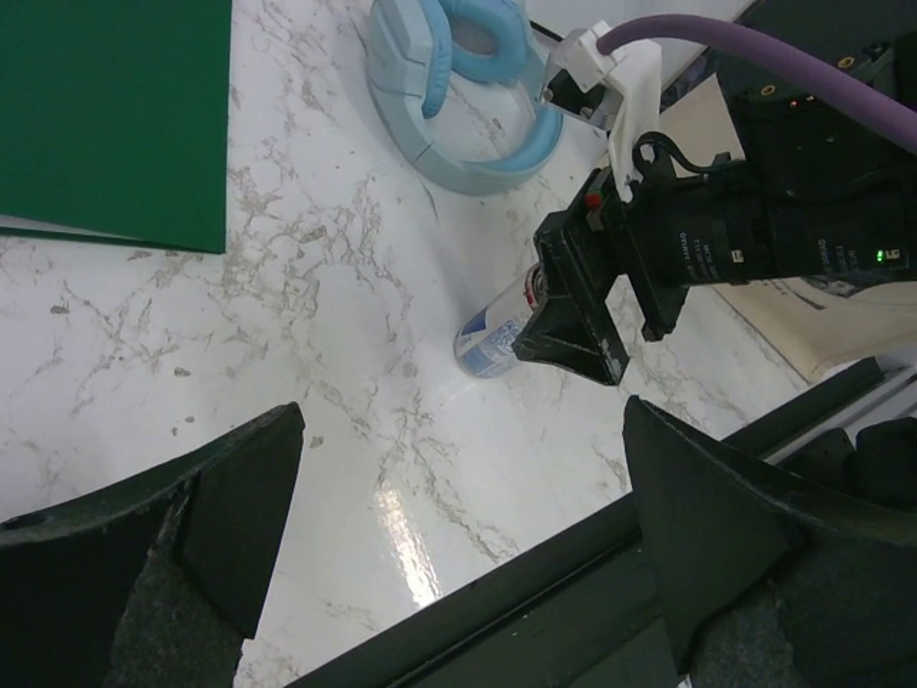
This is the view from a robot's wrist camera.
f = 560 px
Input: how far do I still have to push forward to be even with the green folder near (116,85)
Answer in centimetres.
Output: Approximately 32.4 centimetres
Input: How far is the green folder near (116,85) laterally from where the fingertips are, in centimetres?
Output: Left by 25.3 centimetres
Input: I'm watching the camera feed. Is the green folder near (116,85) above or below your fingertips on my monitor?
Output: Above
